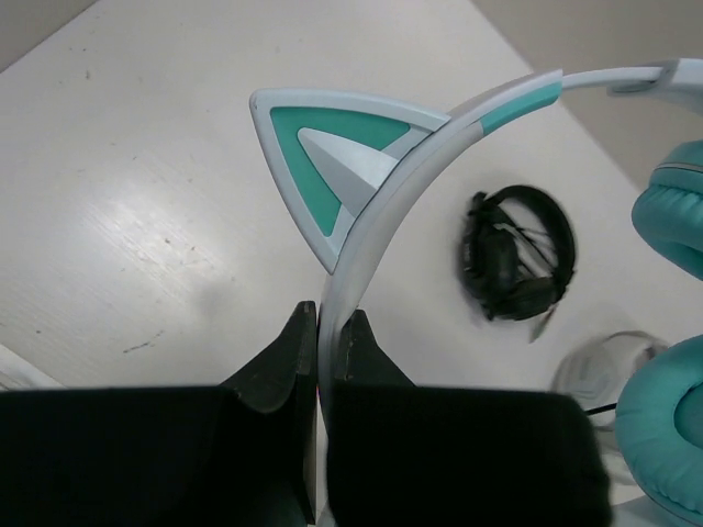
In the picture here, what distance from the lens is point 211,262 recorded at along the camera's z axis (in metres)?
0.45

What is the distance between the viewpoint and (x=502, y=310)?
51.3 cm

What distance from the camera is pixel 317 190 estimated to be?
12.0 cm

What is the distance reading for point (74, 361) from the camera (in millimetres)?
398

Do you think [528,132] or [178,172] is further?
[528,132]

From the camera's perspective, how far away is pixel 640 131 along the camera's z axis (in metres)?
0.62

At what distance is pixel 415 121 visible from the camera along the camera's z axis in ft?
0.38

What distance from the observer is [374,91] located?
54.4 cm

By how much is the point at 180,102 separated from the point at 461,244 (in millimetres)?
373

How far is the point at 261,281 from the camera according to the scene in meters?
0.47

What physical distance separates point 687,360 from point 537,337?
1.485ft

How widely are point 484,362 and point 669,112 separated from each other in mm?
418

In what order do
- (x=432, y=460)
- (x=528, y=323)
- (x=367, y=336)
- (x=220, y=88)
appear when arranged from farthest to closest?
1. (x=528, y=323)
2. (x=220, y=88)
3. (x=367, y=336)
4. (x=432, y=460)

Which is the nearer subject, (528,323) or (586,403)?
(586,403)

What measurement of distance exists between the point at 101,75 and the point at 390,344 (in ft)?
1.38

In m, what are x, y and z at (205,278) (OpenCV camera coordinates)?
(-0.151, 0.011, 0.448)

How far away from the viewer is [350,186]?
119 mm

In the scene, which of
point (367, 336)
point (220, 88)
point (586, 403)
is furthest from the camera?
point (586, 403)

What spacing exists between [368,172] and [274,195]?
38.0 centimetres

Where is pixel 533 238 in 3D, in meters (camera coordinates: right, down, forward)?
(0.253, -0.040, 0.599)

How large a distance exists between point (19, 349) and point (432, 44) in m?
0.59

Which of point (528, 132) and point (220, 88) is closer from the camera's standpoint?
point (220, 88)

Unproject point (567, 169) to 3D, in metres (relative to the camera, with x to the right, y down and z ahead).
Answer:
(0.325, -0.148, 0.645)
